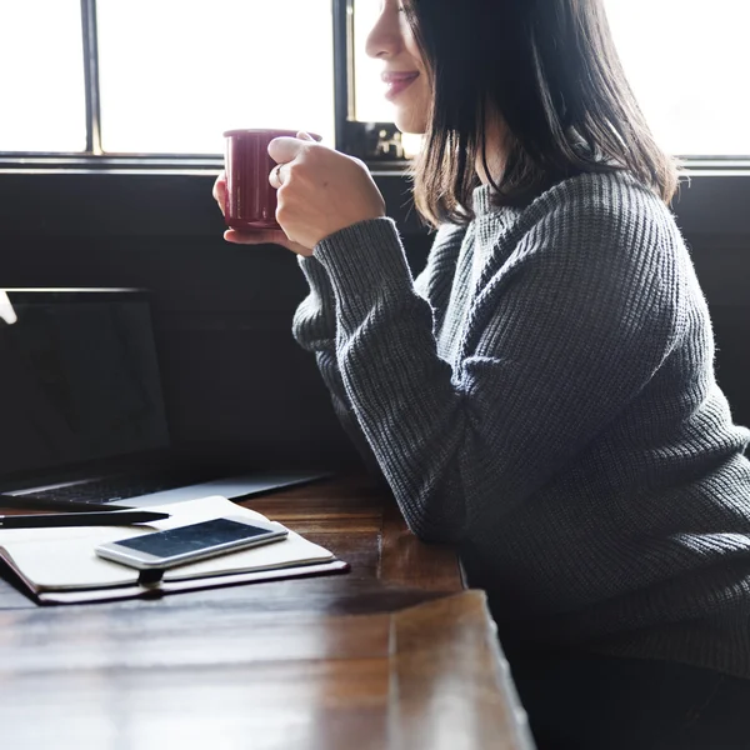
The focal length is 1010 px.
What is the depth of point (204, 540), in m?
0.892
